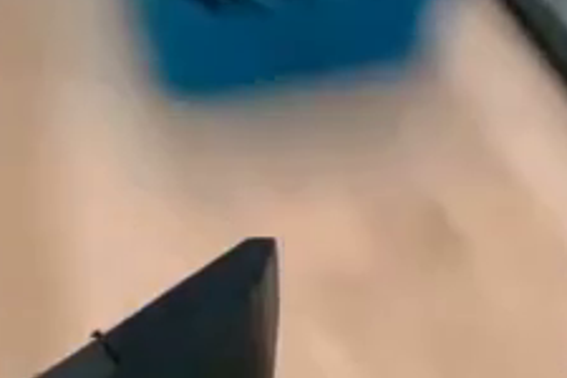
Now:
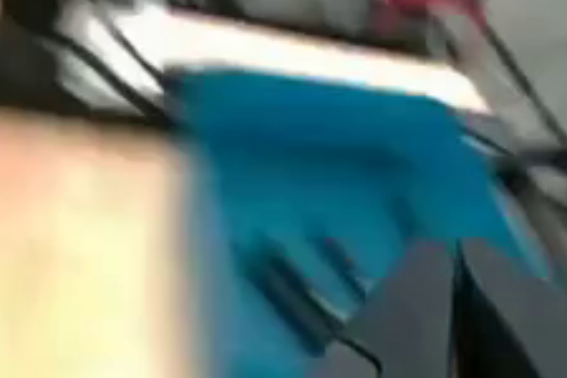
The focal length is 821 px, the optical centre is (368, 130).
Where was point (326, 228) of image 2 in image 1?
out of view
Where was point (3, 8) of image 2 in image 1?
out of view
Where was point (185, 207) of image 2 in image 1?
out of view
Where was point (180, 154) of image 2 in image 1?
out of view
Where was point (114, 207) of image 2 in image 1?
out of view
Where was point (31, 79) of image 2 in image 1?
out of view
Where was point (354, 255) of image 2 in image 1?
out of view
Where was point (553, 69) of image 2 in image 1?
out of view
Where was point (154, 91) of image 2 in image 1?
out of view
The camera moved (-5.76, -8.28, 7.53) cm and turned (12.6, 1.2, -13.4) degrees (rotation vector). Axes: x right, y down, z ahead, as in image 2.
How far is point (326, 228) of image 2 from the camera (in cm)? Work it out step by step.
Same point in image 1: out of view, so can't triangulate
Depth by eye ~ 51.8 cm
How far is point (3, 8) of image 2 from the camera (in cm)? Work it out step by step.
Same point in image 1: out of view, so can't triangulate
Depth by eye ~ 50.7 cm
